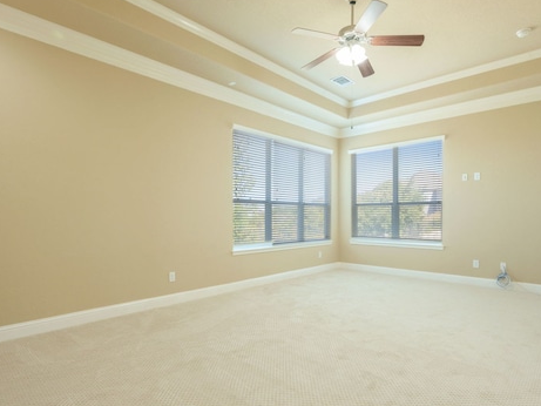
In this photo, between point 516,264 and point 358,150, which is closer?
point 516,264

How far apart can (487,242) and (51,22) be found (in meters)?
6.02

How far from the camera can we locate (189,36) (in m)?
3.48

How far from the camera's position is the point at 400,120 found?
5.63 meters

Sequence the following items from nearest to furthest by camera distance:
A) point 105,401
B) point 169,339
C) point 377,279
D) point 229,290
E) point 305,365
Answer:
point 105,401 < point 305,365 < point 169,339 < point 229,290 < point 377,279

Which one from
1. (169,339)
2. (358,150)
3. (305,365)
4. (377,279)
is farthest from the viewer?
(358,150)

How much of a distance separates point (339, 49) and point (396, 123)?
3.17 meters

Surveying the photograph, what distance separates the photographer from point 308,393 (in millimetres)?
1895

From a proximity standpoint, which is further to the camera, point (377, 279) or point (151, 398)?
point (377, 279)

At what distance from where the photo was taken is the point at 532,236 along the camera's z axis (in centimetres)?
436

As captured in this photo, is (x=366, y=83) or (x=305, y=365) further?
(x=366, y=83)

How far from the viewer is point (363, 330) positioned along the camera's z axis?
2.96m

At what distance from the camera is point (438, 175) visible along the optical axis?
530 cm

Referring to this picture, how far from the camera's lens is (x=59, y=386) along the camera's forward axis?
1981mm

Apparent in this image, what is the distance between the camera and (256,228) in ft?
16.4

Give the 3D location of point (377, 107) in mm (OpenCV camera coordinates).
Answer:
(1852, -1647, 5496)

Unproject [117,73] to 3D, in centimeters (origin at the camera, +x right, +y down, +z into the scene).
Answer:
(-165, -140, 348)

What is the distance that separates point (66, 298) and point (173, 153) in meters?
1.95

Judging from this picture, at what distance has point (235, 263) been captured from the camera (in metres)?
4.56

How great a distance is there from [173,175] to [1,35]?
6.33ft

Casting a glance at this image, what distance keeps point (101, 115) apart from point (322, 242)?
427 cm

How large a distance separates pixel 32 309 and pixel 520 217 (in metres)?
6.03

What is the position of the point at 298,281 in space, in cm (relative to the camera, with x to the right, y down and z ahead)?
(47, 130, 515)
